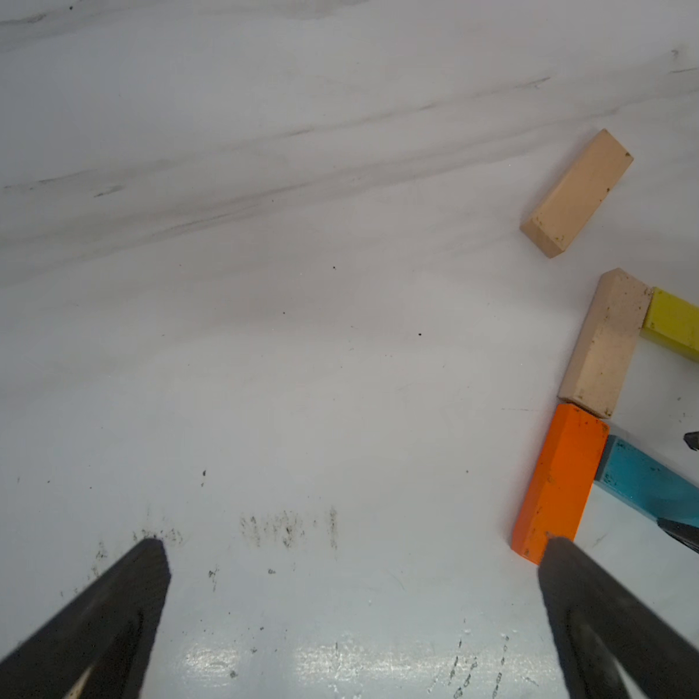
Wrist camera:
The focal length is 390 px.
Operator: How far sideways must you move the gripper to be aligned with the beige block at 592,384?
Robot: Right: 14.4 centimetres.
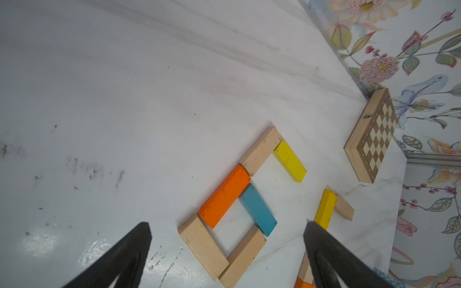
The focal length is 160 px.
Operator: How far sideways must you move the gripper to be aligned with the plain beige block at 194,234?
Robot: Left: 4.4 centimetres.
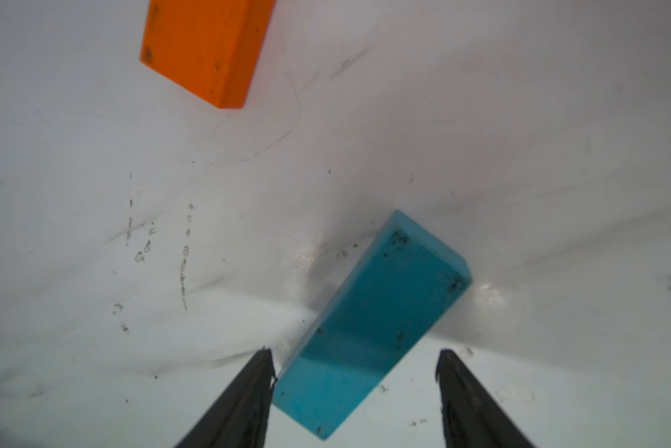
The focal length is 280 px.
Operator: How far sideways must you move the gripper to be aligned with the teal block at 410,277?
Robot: Right: 1.7 centimetres.
